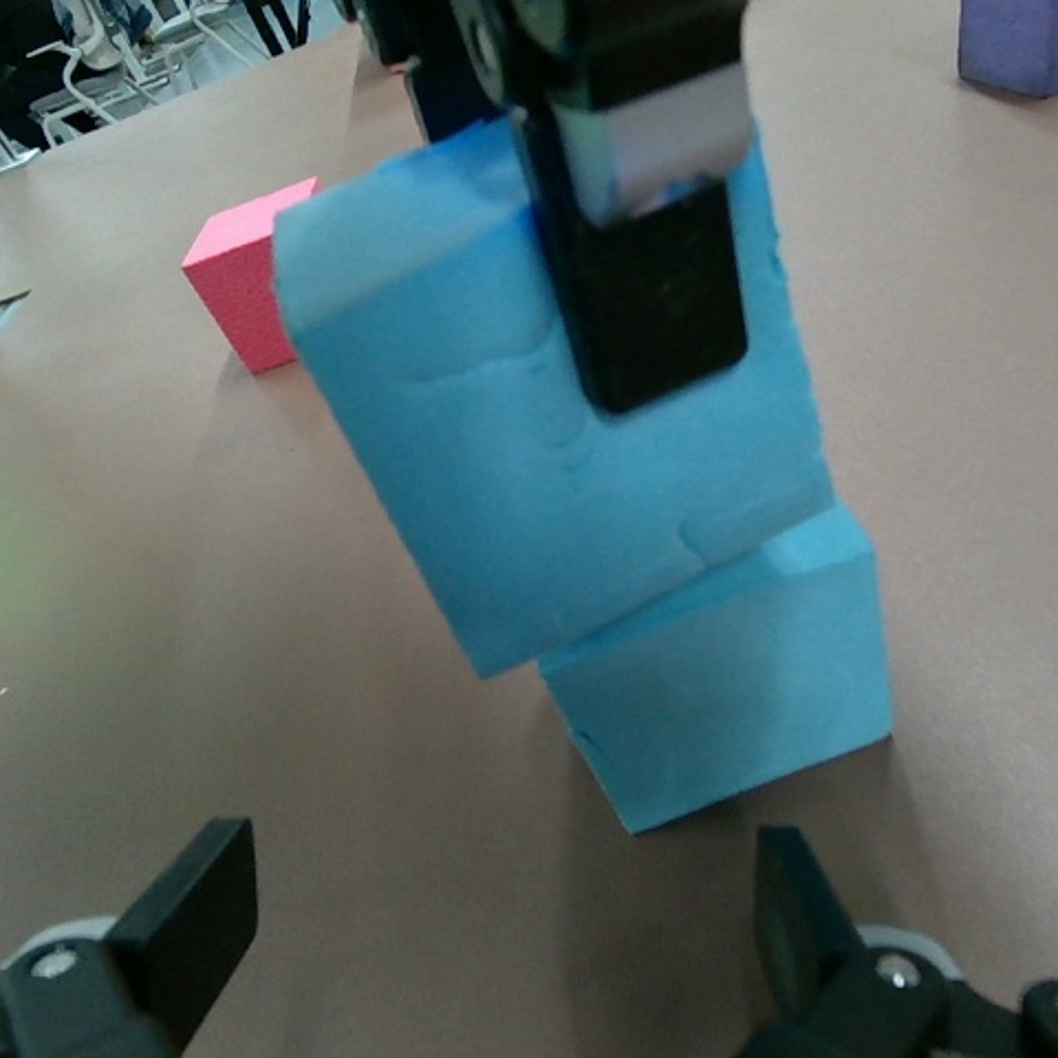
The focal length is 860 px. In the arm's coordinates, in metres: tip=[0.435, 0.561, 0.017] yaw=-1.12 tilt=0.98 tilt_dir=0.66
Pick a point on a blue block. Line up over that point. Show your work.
Blue block: at (748, 677)
Going straight down, the gripper lands at: (561, 906)
Gap right in the picture ~ 0.050 m
Gap up in the picture ~ 0.021 m
Picture right, in the arm's axes = (cos(yaw), sin(yaw)) = (cos(-1.12), sin(-1.12)) = (0.436, -0.900)
Picture up, in the arm's axes = (-sin(yaw), cos(yaw)) = (0.900, 0.436)
Move = gap right * picture right + gap up * picture up = 0.050 * (0.436, -0.900) + 0.021 * (0.900, 0.436) = (0.041, -0.036) m
Goal = tip + move = (0.435, 0.561) + (0.041, -0.036) = (0.476, 0.525) m
Length of the move = sqrt(0.041**2 + (-0.036)**2) = 0.055 m
Lined up to begin with (within 0.02 m)? 0.055 >= 0.02, so no
